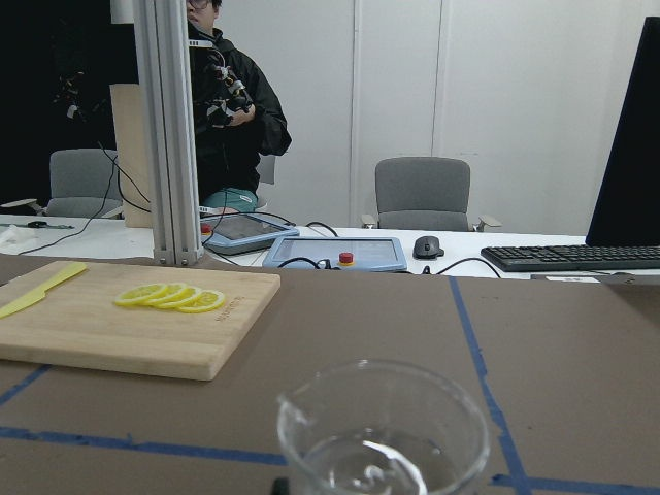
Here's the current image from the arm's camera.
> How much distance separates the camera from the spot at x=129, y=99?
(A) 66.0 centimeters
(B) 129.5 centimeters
B
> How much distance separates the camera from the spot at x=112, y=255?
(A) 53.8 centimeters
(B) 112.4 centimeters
B
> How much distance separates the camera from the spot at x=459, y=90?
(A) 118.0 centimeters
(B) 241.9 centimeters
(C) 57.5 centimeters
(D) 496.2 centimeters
B
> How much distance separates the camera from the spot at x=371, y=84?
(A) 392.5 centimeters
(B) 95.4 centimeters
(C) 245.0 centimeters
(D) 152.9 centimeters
C
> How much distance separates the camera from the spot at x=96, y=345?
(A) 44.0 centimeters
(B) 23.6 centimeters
A
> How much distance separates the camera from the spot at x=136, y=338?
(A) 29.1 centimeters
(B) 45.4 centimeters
B
